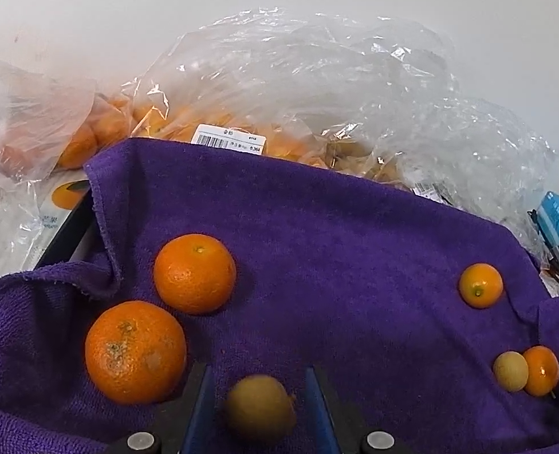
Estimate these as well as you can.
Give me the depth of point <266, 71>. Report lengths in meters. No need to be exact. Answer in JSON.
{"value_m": 0.29}
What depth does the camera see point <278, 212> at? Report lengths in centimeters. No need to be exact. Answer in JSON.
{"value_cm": 24}
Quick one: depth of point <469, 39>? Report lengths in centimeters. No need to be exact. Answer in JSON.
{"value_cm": 32}
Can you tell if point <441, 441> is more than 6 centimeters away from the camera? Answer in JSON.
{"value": true}
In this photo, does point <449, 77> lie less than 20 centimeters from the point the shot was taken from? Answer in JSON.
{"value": false}
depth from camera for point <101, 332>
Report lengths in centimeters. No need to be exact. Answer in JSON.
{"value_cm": 11}
